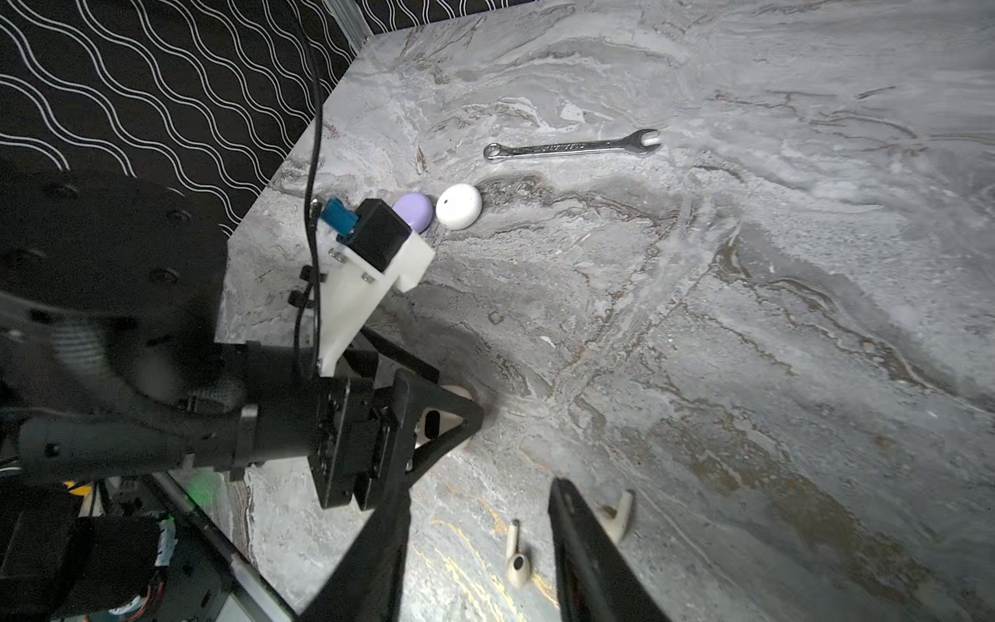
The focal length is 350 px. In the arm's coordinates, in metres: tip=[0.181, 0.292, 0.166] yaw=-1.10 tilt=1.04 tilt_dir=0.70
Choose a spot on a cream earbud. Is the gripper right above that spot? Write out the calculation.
Cream earbud: at (520, 568)
Where the gripper would land: (568, 510)
Offset right in the picture ≈ -0.032 m
Offset up in the picture ≈ -0.028 m
Picture right, in the arm's axes = (cos(yaw), sin(yaw)) = (cos(-1.10), sin(-1.10)) = (0.454, -0.891)
Picture up, in the arm's axes = (-sin(yaw), cos(yaw)) = (0.891, 0.454)
Move = offset right · picture right + offset up · picture up = -0.032 · (0.454, -0.891) + (-0.028) · (0.891, 0.454) = (-0.039, 0.016) m
New position = tip + move = (0.181, 0.292) + (-0.039, 0.016) = (0.142, 0.308) m
Distance to move = √((-0.039)² + 0.016²) = 0.042 m
Lined up (within 0.02 m)? 0.042 ≥ 0.02, so no
